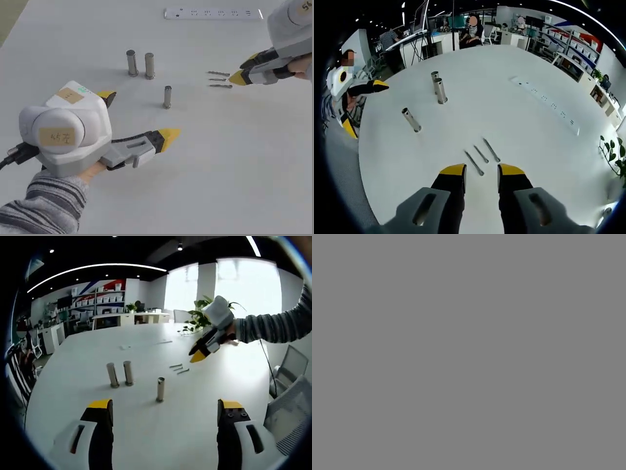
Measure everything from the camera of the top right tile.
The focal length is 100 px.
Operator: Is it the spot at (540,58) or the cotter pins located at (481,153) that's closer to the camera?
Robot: cotter pins located at (481,153)
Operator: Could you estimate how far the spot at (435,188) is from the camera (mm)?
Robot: 62
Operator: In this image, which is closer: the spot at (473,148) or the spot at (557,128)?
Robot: spot at (473,148)
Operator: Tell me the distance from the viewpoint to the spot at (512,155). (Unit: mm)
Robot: 178
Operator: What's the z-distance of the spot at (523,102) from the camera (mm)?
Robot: 265
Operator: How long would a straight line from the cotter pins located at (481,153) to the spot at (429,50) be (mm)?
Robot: 868
